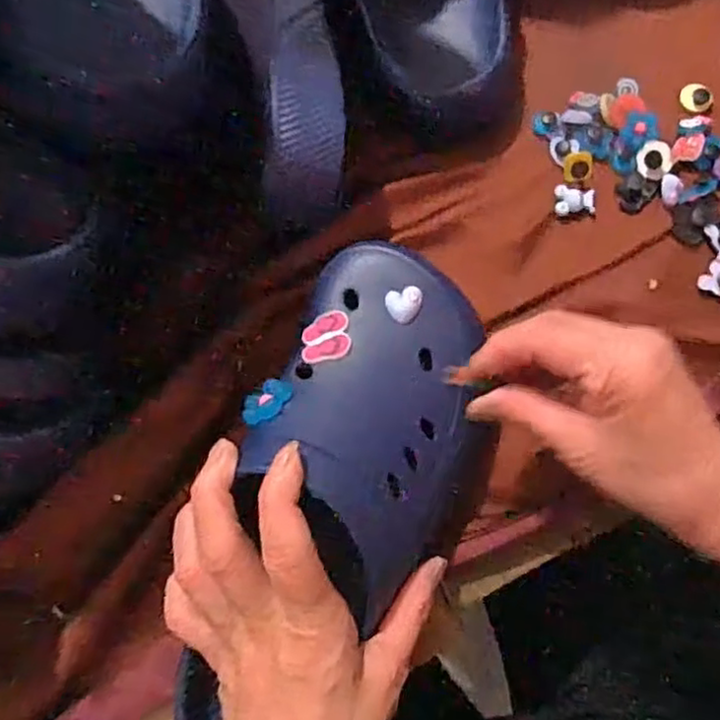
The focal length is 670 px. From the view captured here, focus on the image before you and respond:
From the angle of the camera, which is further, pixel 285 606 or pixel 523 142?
pixel 523 142

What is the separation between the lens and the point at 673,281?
0.374 m

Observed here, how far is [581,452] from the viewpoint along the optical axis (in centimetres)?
27.6

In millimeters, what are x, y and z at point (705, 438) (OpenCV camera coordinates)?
(142, 32, 257)

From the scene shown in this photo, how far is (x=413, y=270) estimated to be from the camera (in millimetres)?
351

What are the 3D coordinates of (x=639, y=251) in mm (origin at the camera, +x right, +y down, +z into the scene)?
(172, -66, 385)

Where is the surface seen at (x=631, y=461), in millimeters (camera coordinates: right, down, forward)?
(112, 41, 261)

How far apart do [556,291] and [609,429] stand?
0.475 ft

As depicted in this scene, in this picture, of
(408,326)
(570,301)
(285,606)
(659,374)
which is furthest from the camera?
(570,301)

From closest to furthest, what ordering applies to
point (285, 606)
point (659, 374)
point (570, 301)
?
point (659, 374), point (285, 606), point (570, 301)

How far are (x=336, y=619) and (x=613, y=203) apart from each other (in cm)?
28.5

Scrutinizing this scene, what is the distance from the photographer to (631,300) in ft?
1.231

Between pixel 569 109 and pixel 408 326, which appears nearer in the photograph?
pixel 408 326

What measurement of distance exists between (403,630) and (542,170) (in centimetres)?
28.2

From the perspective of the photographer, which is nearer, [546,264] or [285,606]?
[285,606]

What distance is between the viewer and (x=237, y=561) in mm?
307

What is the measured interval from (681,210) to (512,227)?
105 mm

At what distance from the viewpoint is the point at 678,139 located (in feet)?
1.289

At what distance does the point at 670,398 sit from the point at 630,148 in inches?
8.44

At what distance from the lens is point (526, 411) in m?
0.289

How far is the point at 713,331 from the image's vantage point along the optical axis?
361 millimetres

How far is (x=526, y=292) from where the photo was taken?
39.2cm

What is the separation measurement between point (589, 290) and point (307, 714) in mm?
261
